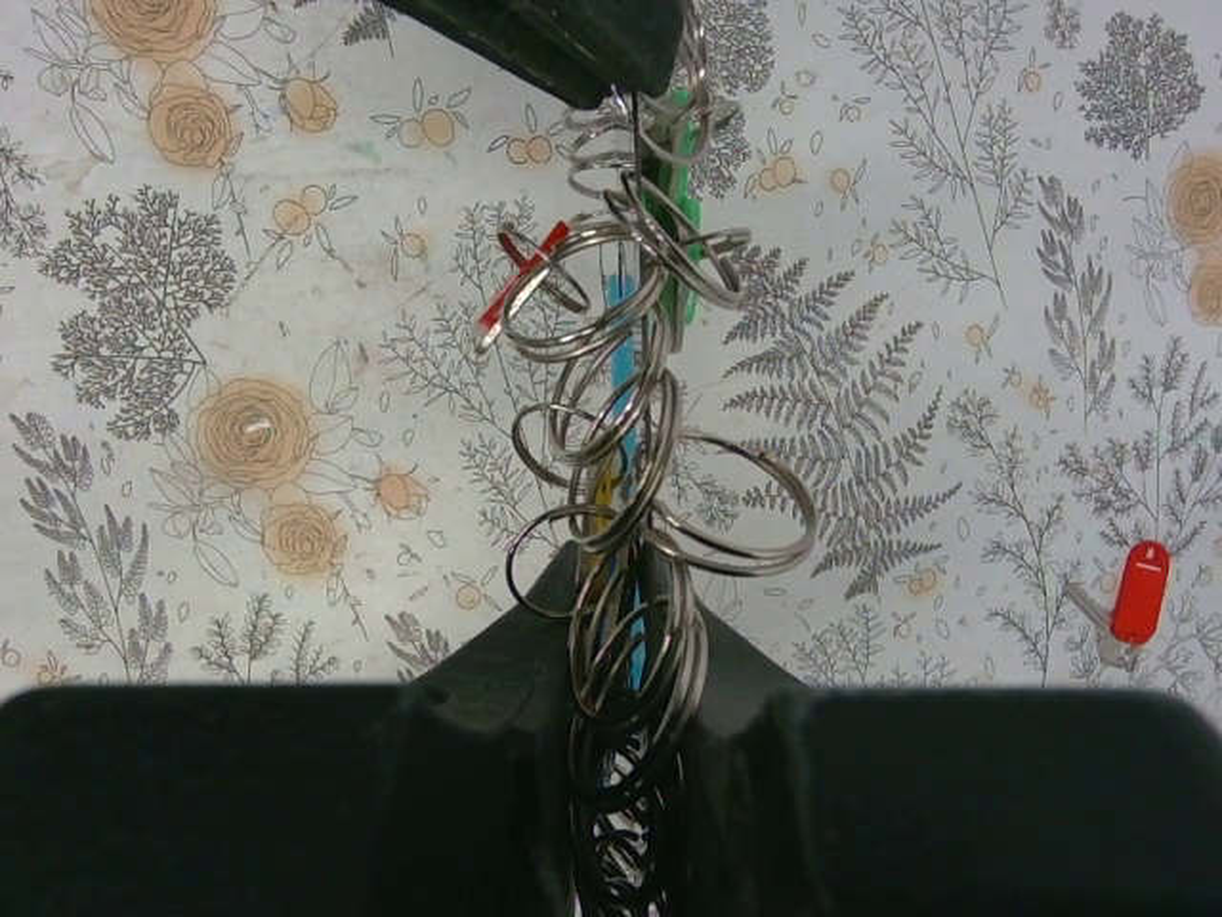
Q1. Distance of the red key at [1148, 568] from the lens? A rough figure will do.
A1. 14 inches

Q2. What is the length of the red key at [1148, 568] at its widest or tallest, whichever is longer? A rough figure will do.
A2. 2 inches

